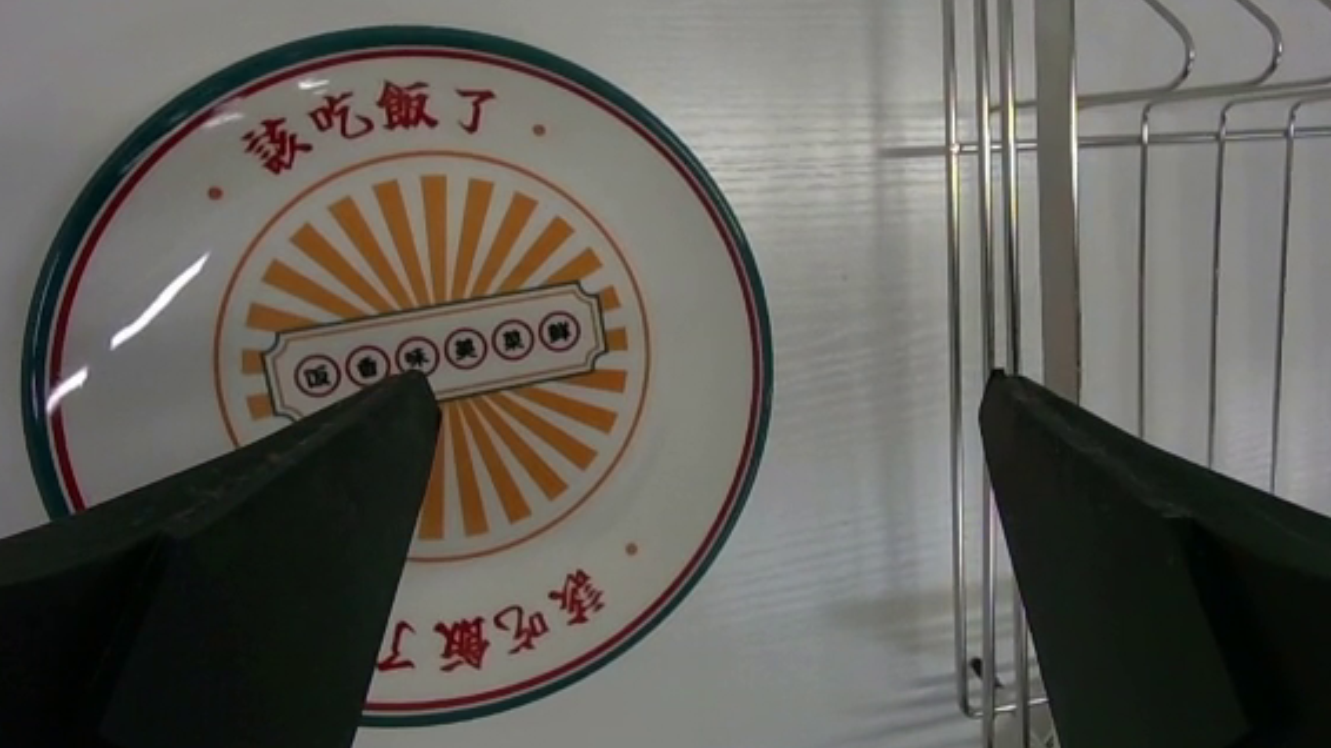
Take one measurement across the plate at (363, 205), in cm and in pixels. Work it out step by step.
Real size ≈ 19.8 cm
Opposite edges: (113, 155), (716, 552)
Apparent size = √((716 - 113)² + (552 - 155)²) = 722 px
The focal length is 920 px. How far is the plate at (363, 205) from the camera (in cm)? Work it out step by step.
Distance from the camera = focal length × real size / apparent size = 920 × 19.8 / 722 = 25.2 cm
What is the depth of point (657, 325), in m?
0.291
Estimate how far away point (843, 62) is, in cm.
30.2
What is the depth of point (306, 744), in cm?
10.3
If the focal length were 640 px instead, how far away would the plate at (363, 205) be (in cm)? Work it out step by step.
Distance from the camera = focal length × real size / apparent size = 640 × 19.8 / 722 = 17.6 cm
